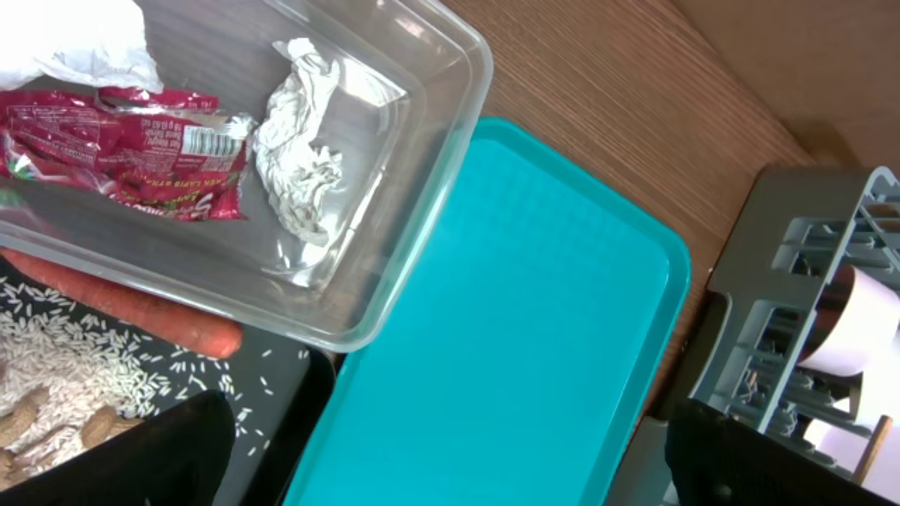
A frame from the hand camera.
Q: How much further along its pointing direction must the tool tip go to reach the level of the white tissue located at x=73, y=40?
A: 188mm
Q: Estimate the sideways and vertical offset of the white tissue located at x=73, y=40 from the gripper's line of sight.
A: left 195mm, up 69mm
